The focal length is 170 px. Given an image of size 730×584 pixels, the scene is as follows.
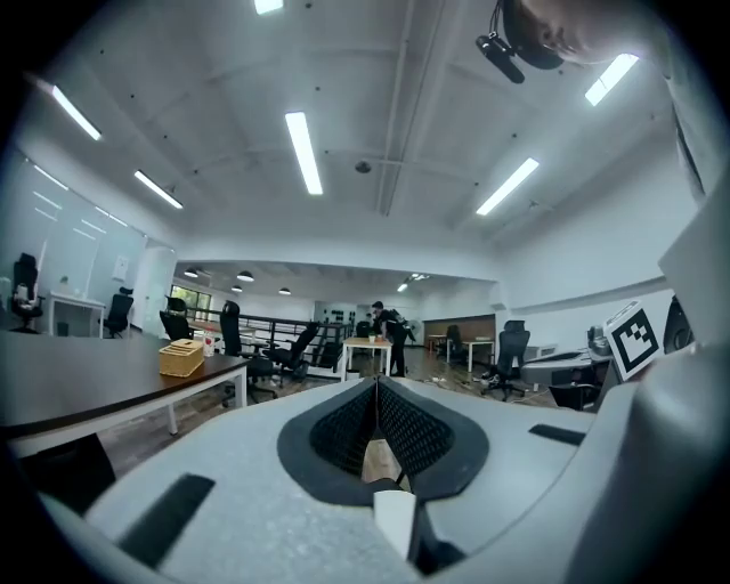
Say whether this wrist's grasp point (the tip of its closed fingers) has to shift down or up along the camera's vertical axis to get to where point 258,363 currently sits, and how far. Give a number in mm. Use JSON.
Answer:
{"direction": "down", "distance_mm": 778}

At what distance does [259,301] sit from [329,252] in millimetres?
3608

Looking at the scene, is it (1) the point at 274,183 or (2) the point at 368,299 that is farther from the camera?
(2) the point at 368,299

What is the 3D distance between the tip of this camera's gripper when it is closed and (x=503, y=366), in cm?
287.3

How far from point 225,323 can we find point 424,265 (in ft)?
10.98

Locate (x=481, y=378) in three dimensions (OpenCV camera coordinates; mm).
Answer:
(2222, 1708, 2913)

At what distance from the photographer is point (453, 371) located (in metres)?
3.67

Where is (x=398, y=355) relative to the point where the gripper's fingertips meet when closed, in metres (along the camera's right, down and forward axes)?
(0.529, 1.156, 3.107)

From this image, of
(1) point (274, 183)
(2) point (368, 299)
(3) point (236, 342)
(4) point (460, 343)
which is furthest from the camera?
(2) point (368, 299)

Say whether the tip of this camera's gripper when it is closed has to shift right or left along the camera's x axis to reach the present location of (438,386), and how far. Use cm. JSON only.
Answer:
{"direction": "right", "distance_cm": 117.1}

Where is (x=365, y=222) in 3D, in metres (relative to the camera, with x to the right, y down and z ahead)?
(-0.111, -1.464, 3.451)

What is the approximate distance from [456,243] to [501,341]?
7.455 ft

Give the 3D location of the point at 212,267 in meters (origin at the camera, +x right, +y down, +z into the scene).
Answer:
(-5.540, -0.899, 4.781)

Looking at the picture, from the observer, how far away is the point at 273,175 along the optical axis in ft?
8.94

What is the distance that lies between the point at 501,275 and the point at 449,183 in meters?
2.39

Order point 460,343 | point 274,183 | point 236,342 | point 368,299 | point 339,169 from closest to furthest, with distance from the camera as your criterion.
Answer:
point 236,342 < point 339,169 < point 274,183 < point 460,343 < point 368,299

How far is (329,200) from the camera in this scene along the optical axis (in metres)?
3.40

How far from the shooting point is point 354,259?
3.29m

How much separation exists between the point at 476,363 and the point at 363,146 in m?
5.52

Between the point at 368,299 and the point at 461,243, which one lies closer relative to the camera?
the point at 461,243

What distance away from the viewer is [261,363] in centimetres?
179.4

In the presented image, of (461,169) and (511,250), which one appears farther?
(511,250)

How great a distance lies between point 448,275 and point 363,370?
2.71m

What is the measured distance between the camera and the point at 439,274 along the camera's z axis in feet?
10.98

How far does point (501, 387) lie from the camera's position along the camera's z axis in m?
2.12

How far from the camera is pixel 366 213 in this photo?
349.1 centimetres

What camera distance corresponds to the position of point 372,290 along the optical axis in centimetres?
559.9
